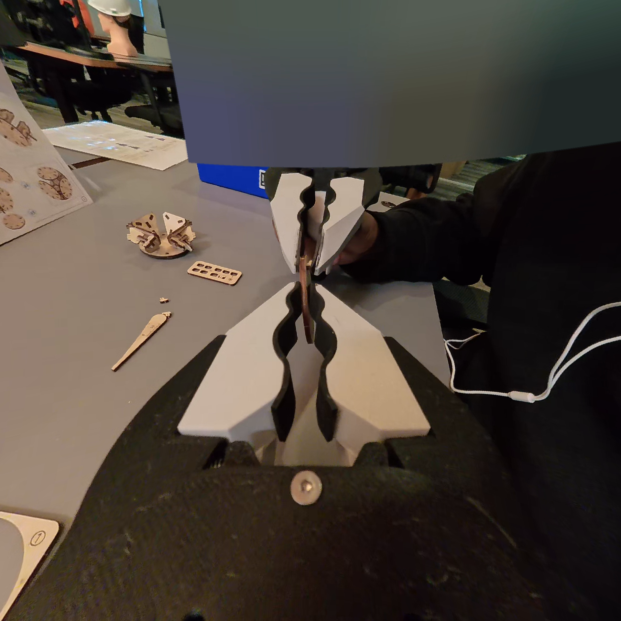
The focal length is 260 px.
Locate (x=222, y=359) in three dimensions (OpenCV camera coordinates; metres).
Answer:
(-0.029, 0.016, 0.085)

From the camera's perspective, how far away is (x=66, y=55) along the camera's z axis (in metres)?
1.49

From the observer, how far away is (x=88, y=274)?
0.26 meters

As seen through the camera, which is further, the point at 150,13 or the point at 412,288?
the point at 150,13

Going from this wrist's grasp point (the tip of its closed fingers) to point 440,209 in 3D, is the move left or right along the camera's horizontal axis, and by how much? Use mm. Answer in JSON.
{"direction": "right", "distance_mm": 165}

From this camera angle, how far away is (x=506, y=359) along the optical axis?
209 millimetres

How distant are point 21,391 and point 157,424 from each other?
0.599 feet

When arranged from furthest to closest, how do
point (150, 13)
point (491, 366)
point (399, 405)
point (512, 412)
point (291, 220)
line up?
point (150, 13), point (491, 366), point (512, 412), point (291, 220), point (399, 405)

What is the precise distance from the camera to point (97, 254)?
0.28m

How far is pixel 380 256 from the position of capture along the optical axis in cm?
31.6

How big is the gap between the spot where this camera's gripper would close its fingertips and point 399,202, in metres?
0.51

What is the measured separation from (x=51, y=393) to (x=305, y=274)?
0.606 feet

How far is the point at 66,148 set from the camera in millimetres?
471

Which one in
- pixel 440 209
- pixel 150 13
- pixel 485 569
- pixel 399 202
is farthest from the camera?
pixel 150 13

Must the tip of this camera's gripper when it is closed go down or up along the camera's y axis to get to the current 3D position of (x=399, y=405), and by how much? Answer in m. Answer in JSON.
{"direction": "down", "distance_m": 0.040}

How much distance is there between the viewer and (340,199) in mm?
176

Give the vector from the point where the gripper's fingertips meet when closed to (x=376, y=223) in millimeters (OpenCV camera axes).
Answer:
(77, -87, 150)

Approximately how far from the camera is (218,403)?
2.77 inches

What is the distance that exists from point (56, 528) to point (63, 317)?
0.513 ft

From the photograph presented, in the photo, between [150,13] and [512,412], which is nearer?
[512,412]

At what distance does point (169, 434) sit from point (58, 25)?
2.73 m

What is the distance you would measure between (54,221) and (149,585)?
0.41 metres

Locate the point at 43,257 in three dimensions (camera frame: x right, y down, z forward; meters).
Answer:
(-0.267, -0.053, 0.261)

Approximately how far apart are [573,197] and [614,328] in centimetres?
9.7

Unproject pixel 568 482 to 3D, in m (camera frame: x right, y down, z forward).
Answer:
(0.153, 0.102, 0.154)

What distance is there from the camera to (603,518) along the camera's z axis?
137 mm
